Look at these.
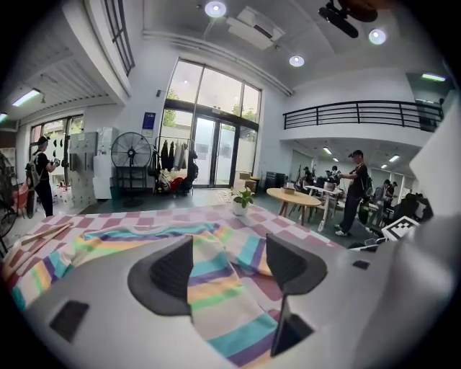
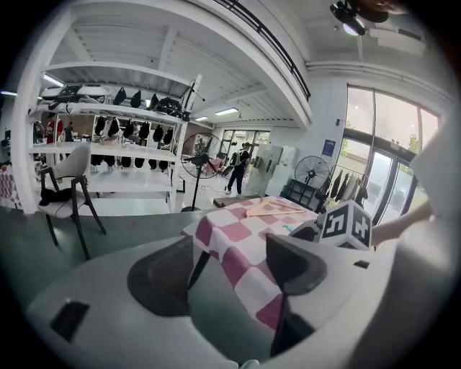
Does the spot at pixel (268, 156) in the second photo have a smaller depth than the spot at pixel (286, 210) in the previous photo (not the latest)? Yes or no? no
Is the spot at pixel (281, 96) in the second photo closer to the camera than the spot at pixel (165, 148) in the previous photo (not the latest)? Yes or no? yes
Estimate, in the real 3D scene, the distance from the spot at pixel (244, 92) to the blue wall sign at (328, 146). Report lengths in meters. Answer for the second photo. 2.66 metres
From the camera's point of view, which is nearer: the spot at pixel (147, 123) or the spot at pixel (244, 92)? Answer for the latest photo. the spot at pixel (147, 123)
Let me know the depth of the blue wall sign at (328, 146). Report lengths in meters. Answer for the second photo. 2.35 metres
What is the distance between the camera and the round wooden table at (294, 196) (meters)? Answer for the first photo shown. 1.07 metres
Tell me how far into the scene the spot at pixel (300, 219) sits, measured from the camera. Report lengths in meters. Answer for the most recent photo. 0.45 metres
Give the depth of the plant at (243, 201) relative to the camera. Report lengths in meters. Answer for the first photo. 0.48 metres
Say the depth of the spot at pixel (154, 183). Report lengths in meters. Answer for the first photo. 2.58 metres
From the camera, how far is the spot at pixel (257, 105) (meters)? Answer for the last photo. 2.86 metres
